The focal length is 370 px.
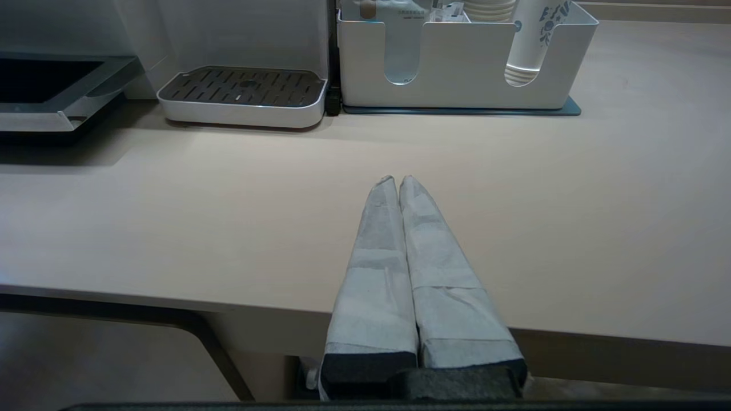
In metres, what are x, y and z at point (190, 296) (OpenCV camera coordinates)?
(-0.129, 0.063, 0.269)

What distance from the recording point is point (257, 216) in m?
0.33

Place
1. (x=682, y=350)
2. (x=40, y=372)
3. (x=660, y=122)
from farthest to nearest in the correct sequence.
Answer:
(x=660, y=122)
(x=40, y=372)
(x=682, y=350)

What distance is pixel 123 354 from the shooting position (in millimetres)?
338

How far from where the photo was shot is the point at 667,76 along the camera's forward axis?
54.8 cm

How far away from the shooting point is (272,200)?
1.128 feet

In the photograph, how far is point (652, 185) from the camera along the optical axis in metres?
0.37

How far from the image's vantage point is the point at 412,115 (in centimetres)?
45.7

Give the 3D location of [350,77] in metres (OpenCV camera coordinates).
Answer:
(-0.019, -0.156, 0.434)

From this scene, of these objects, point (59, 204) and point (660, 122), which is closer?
point (59, 204)

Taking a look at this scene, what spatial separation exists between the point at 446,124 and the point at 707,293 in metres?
0.28

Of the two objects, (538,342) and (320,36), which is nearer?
(538,342)

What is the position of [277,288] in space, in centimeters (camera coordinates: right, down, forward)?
(-6.7, 5.8, 27.6)

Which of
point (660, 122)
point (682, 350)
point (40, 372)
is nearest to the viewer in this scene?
point (682, 350)

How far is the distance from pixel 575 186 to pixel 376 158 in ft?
0.66

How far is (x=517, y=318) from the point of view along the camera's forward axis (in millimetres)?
260

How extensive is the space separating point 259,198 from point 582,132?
37.5 cm

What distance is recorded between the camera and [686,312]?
0.27 metres

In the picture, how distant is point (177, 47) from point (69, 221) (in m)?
0.25

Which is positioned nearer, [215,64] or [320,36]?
[320,36]

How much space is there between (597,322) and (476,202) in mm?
136

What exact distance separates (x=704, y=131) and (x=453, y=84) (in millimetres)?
307

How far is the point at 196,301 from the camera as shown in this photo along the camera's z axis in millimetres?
268
